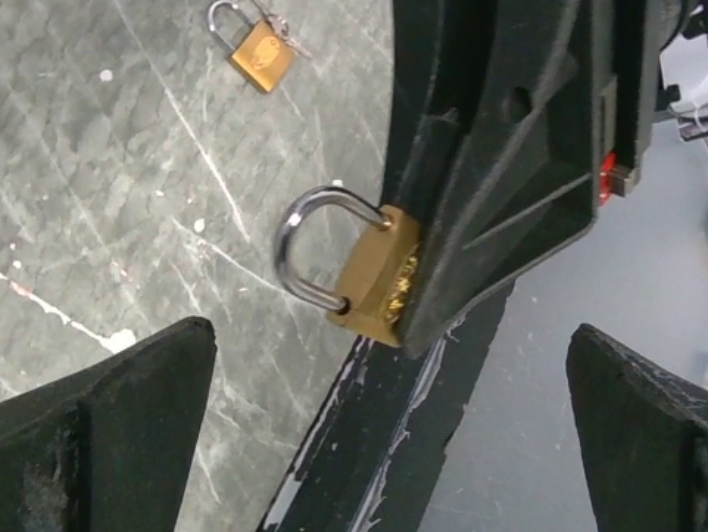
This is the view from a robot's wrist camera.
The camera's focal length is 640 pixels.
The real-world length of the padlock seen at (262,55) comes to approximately 60 mm.
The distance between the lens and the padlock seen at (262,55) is 400 mm.
